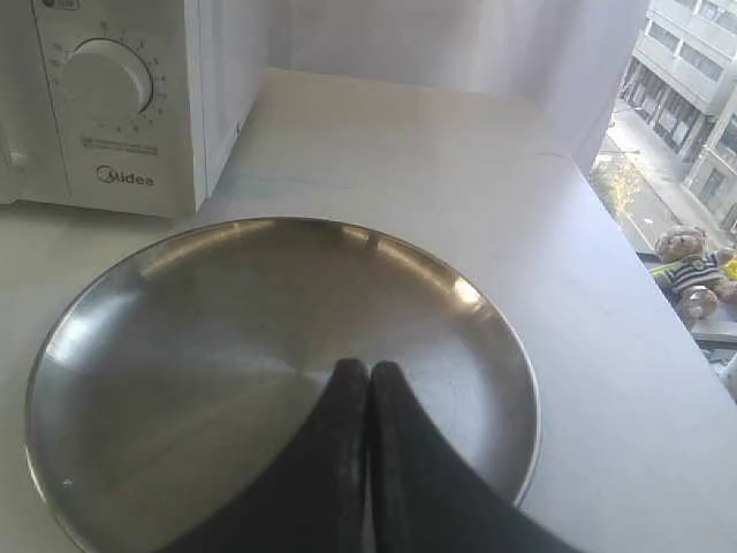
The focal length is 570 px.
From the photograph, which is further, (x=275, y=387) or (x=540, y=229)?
(x=540, y=229)

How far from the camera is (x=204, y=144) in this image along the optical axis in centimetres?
39.7

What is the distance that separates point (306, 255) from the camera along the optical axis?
405 millimetres

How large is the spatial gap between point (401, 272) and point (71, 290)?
21.4 cm

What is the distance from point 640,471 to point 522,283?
0.520ft

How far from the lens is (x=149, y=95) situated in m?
0.339

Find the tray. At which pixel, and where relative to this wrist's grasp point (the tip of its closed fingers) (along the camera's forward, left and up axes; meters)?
[174, 381], offset (0.189, 0.104, -0.037)

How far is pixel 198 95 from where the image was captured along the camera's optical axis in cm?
36.4

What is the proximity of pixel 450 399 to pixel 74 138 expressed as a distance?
11.07 inches

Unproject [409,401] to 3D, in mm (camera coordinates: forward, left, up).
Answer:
(99, -7, -26)

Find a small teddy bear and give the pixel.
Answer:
[688,269]

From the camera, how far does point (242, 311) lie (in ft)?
1.169

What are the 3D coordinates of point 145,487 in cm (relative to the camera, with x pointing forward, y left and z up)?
(26.0, 10.0, -10.6)

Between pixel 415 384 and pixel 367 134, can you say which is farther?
pixel 367 134

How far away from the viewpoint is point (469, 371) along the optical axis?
340 millimetres

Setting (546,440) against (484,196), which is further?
(484,196)

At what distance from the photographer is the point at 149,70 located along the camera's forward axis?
33.3cm

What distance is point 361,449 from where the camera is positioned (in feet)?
0.293

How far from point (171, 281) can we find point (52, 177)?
0.108 m
